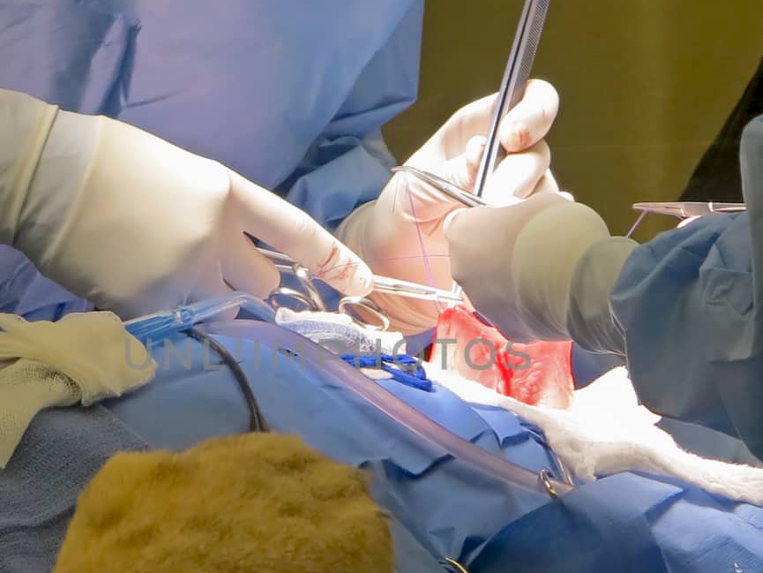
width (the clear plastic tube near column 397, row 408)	0.01 m
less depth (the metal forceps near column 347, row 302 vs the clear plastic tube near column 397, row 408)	The clear plastic tube
